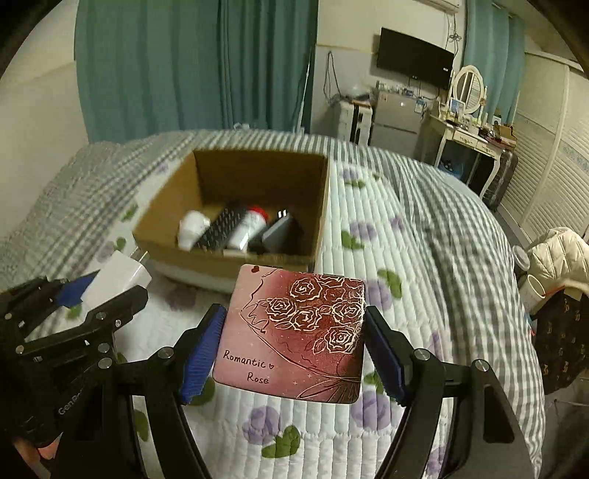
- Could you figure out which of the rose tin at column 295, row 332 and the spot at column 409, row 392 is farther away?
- That's the rose tin at column 295, row 332.
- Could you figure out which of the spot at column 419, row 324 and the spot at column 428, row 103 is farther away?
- That's the spot at column 428, row 103.
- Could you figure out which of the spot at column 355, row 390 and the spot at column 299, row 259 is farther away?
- That's the spot at column 299, row 259.
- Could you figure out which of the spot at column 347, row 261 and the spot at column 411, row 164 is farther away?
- That's the spot at column 411, row 164.
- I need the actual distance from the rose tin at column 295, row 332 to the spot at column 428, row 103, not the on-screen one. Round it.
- About 239cm, straight-line.
